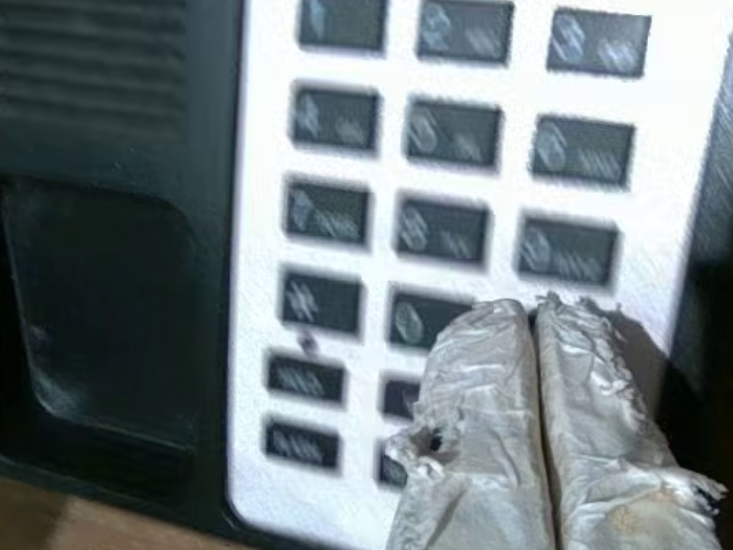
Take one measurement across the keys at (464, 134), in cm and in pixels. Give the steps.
Physical size ≈ 1.4 cm
Endpoints: (406, 129), (497, 138)
Apparent size = √((497 - 406)² + (138 - 129)²) = 91 px
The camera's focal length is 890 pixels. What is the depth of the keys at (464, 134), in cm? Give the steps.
Distance from the camera = focal length · physical size / apparent size = 890 · 1.4 / 91 = 13.7 cm
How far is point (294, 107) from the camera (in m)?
0.142
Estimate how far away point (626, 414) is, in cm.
9.7
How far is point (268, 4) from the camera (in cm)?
14.0
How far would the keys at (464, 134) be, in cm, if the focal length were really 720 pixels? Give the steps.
Distance from the camera = focal length · physical size / apparent size = 720 · 1.4 / 91 = 11.1 cm
